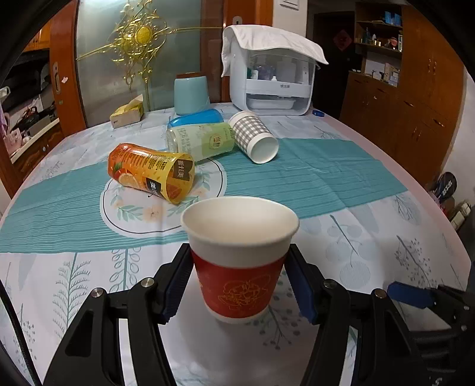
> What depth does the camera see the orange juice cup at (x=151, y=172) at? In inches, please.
7.7 inches
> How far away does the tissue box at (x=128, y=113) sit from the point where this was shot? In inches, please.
18.1 inches
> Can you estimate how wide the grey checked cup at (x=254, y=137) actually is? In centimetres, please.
5.8 centimetres
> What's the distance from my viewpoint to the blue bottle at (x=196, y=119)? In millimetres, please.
322 millimetres
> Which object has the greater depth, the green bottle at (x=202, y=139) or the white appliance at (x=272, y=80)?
the white appliance
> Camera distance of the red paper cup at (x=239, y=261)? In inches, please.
3.3 inches
